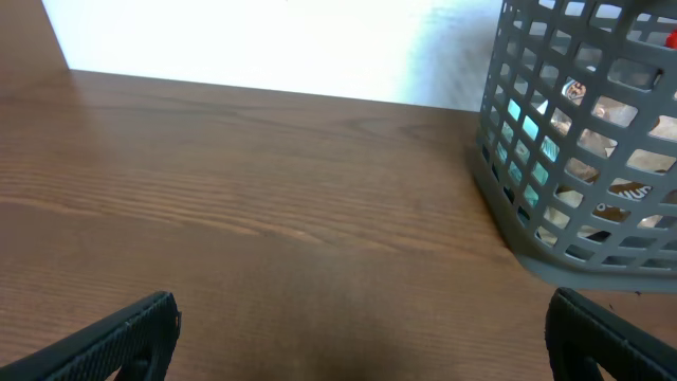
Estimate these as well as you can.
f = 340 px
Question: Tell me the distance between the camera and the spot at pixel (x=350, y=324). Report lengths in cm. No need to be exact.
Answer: 26 centimeters

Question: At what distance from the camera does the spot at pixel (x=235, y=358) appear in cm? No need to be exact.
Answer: 23 centimeters

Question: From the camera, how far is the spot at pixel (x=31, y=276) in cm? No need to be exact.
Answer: 27 centimeters

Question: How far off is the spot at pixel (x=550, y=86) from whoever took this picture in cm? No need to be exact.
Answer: 26 centimeters

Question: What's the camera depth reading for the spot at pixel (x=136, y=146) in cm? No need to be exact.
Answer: 44 centimeters

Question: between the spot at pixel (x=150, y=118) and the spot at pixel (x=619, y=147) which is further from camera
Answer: the spot at pixel (x=150, y=118)

